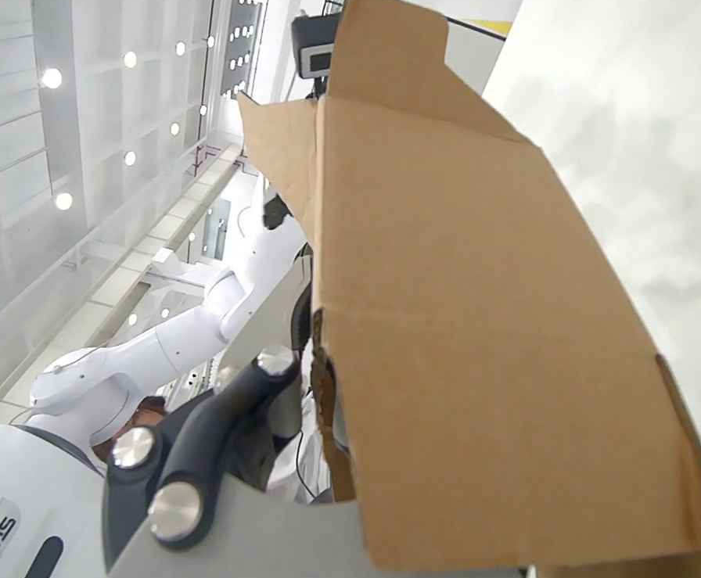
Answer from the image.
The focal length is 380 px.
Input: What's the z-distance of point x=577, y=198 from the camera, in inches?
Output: About 11.9 inches
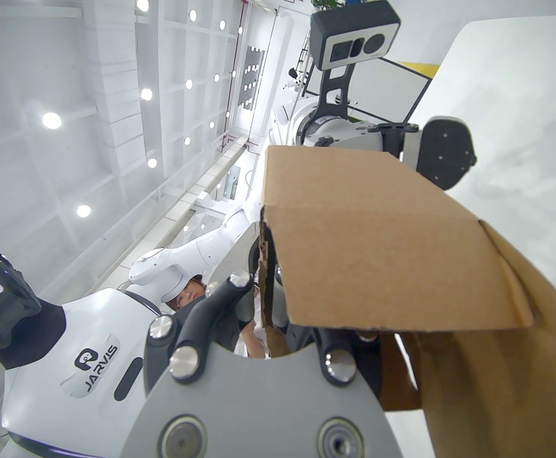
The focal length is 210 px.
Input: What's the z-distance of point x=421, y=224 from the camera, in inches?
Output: About 2.6 inches
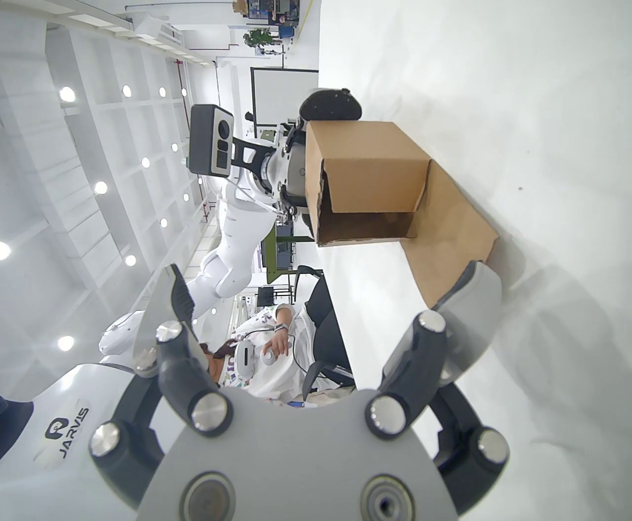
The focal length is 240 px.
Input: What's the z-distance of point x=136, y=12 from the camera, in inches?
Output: About 145.5 inches
